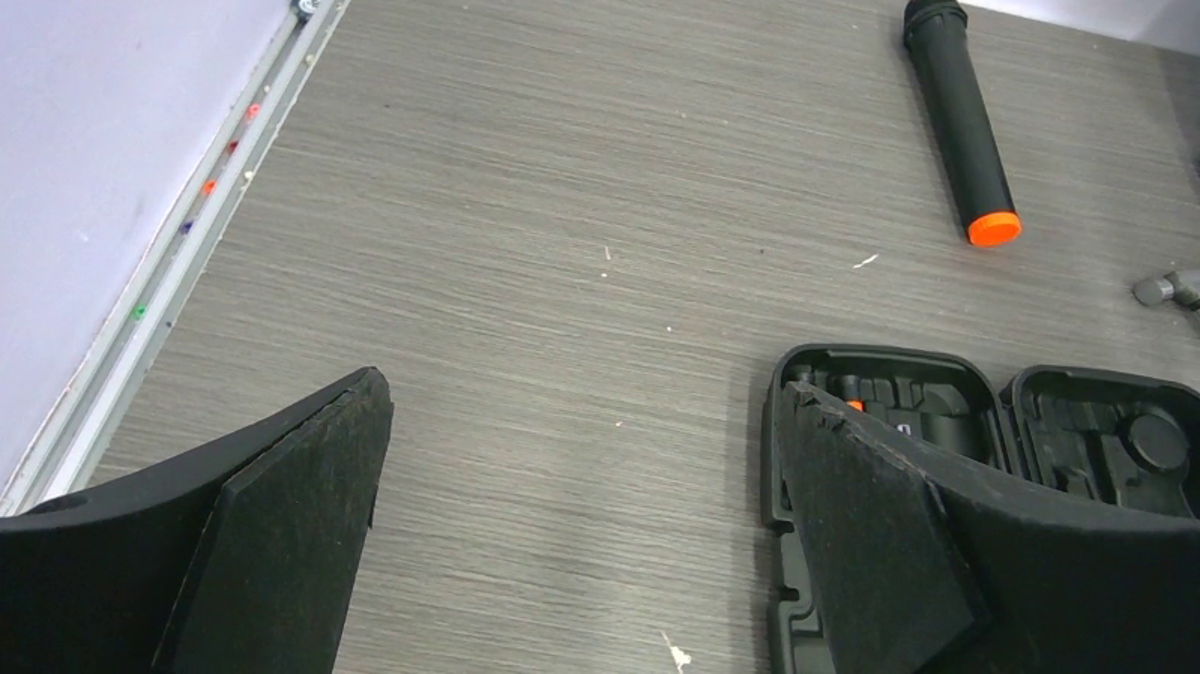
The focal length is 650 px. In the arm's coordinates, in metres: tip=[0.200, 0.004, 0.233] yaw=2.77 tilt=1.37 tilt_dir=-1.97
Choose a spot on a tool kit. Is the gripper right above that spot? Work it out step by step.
Tool kit: at (1115, 437)
Going straight down, the gripper lands at: (537, 549)
Offset right in the image ≈ 0.355 m
Offset up in the image ≈ 0.066 m
Image right, in the arm's axes = (cos(yaw), sin(yaw)) = (cos(2.77), sin(2.77)) = (-0.932, 0.363)
Image up, in the arm's axes = (-sin(yaw), cos(yaw)) = (-0.363, -0.932)
Move = offset right · image right + offset up · image up = 0.355 · (-0.932, 0.363) + 0.066 · (-0.363, -0.932) = (-0.355, 0.067) m
Goal = tip + move = (0.200, 0.004) + (-0.355, 0.067) = (-0.155, 0.071) m
Distance to move = √((-0.355)² + 0.067²) = 0.361 m
Lined up (within 0.02 m)? 0.361 ≥ 0.02, so no
